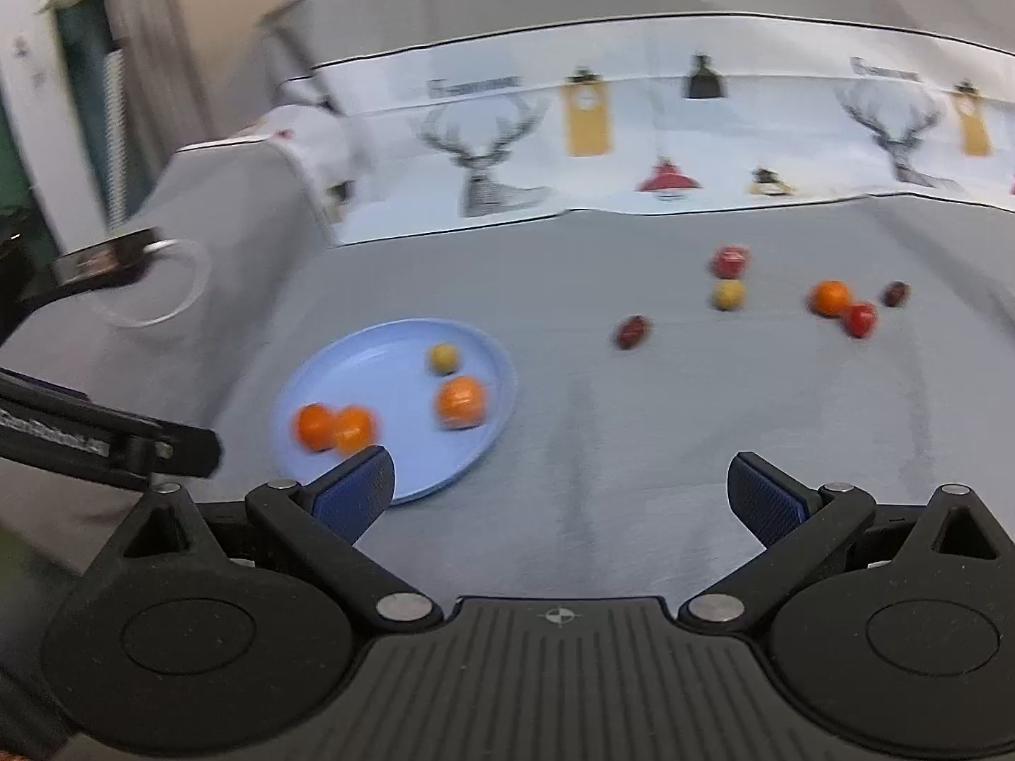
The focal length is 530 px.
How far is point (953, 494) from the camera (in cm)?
7.6
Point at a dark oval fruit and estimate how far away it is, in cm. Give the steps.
Pixel: (632, 331)
Edge pixels: (617, 347), (647, 317)
Span in pixels = sqrt((647 - 617)^2 + (347 - 317)^2) = 42 px
True span: about 3.7 cm
Distance = focal length * true span / span in pixels = 530 * 3.7 / 42 = 46.7 cm
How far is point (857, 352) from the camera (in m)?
0.413
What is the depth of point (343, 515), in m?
0.098
